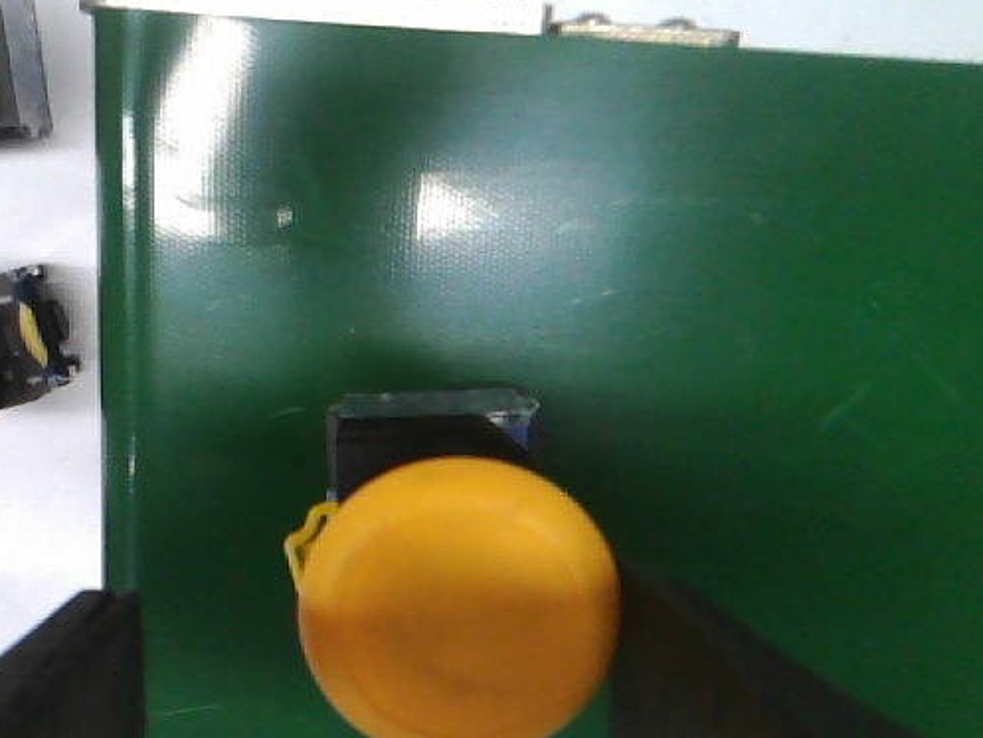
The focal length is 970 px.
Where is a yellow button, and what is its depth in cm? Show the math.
Location: (459, 598)
Edge pixels: (299, 609), (618, 609)
Apparent size = 618 - 299 = 319 px
Real size ≈ 4.0 cm
Depth = focal length × real size / apparent size = 970 × 4.0 / 319 = 12.2 cm
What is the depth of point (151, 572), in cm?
19.0
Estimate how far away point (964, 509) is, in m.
0.19
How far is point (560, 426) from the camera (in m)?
0.18
